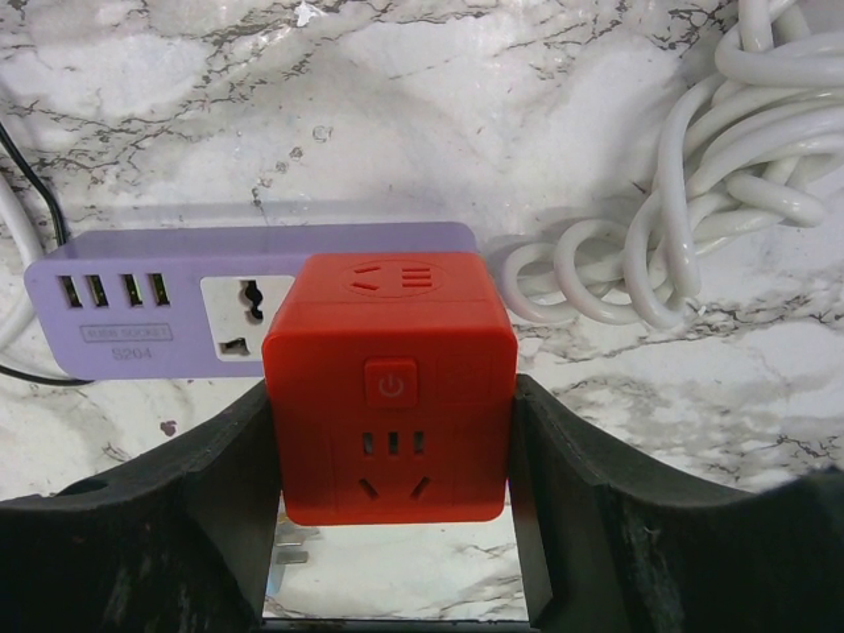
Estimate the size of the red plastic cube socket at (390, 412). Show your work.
True span ≈ 7.6 cm
Edges: (388, 255), (392, 523)
Span in the image = √((392 - 388)² + (523 - 255)²) = 268 px
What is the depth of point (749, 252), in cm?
20.7
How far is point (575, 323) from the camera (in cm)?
22.0
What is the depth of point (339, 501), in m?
0.133
